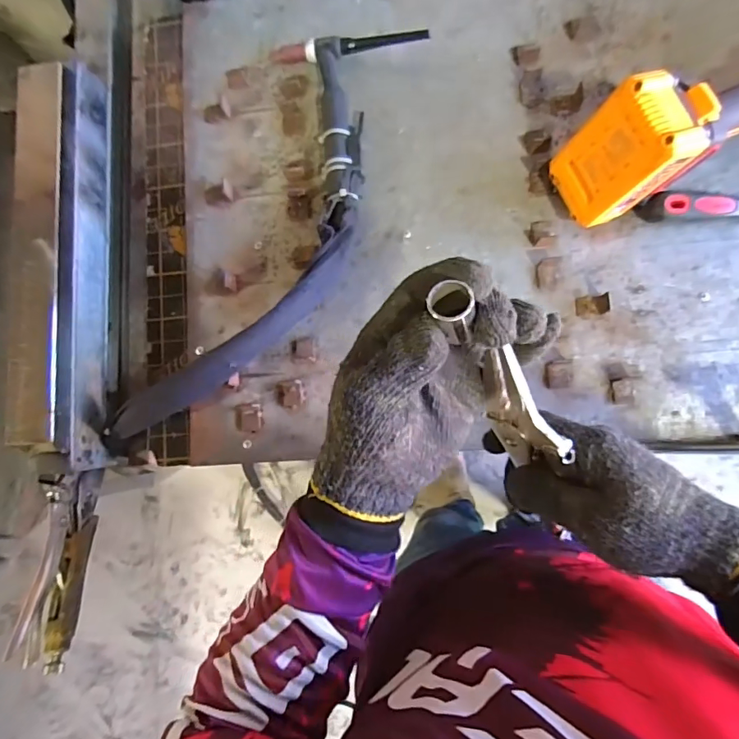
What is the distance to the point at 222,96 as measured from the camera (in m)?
0.517

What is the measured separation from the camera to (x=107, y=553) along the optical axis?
1378 millimetres

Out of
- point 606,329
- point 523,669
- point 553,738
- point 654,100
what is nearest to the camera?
point 553,738

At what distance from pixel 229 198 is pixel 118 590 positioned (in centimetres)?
128.6

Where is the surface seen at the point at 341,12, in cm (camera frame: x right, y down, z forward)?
(-3.1, -39.6, 52.8)

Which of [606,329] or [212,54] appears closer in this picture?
[606,329]

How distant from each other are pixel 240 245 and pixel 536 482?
0.380 meters

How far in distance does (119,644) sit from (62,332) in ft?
4.033

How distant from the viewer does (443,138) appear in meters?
0.495

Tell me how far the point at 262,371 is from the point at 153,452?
143 millimetres

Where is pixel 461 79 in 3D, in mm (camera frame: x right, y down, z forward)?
(96, -302, 496)

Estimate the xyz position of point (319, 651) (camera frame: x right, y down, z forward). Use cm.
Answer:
(-3.2, 18.1, 30.5)

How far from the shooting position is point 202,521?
50.57 inches

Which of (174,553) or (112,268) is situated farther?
(174,553)

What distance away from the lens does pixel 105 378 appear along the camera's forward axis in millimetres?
530

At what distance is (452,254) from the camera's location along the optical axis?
487 millimetres

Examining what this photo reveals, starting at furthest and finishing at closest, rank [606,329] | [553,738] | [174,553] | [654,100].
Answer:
1. [174,553]
2. [606,329]
3. [654,100]
4. [553,738]

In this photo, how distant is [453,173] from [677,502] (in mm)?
361

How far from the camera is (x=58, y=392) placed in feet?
1.514

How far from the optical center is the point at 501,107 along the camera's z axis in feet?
1.618

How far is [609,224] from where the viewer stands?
1.550ft

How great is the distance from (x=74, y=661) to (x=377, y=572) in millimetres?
1492

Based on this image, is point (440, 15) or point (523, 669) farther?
point (440, 15)
